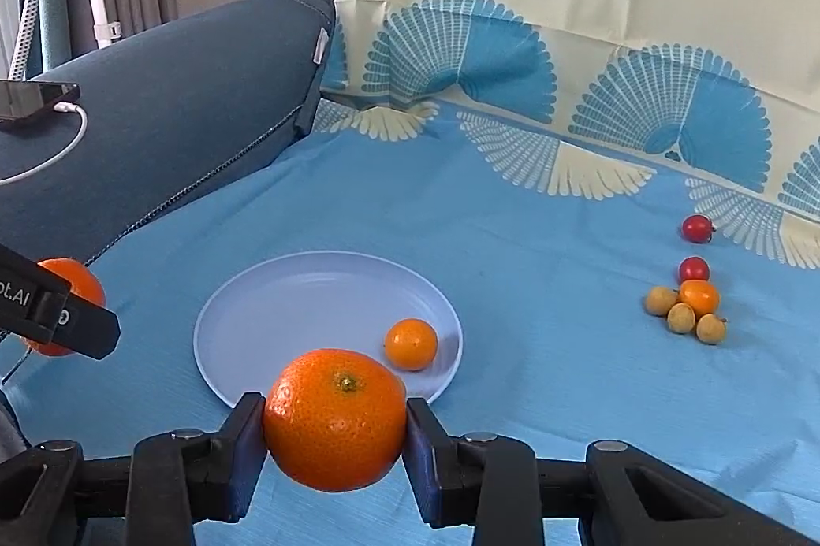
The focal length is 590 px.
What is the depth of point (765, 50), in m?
0.529
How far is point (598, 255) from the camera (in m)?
0.525
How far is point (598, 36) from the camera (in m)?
0.617
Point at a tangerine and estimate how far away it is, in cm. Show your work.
Pixel: (335, 414)
Edges: (335, 349), (335, 492)
Apparent size = 492 - 349 = 143 px
Real size ≈ 3.2 cm
Distance from the camera = focal length · real size / apparent size = 590 · 3.2 / 143 = 13.2 cm
